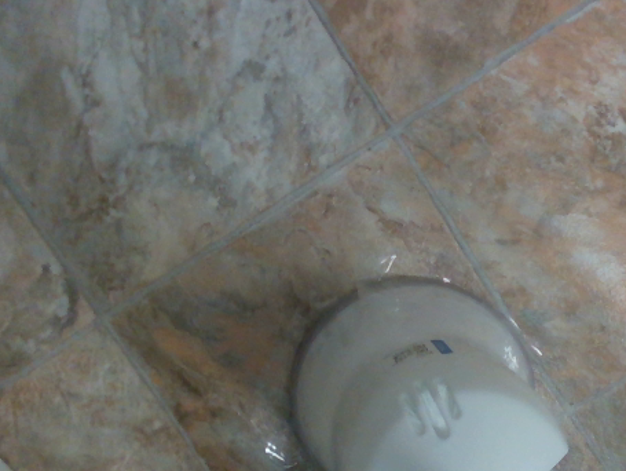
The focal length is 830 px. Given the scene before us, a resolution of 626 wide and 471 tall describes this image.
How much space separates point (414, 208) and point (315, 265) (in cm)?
6.6

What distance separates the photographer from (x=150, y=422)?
48.8 cm

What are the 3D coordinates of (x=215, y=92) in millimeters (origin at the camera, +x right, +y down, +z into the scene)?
(-55, -80, 475)

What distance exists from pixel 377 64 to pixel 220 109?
0.302 feet

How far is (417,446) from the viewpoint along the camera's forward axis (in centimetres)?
31.5

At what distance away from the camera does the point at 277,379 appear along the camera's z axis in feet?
1.59

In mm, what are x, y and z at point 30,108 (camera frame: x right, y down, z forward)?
(-155, -70, 475)

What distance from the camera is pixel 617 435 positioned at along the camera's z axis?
48.9 cm

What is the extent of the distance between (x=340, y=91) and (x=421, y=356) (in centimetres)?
17.6

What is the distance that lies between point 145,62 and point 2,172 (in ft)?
0.33

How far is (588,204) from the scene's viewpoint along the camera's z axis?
0.48 meters

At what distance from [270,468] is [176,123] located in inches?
8.14

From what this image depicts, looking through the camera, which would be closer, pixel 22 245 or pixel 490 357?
pixel 490 357

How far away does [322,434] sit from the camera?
1.466 feet

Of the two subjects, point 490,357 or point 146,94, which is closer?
point 490,357

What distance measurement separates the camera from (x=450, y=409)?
320 millimetres

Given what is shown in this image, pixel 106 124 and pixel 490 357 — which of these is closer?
pixel 490 357

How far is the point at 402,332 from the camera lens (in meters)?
0.41

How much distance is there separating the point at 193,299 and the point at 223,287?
0.02 meters

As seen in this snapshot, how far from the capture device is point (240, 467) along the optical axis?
0.49 m

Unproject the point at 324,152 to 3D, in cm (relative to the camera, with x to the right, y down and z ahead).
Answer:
(0.6, -4.8, 47.8)
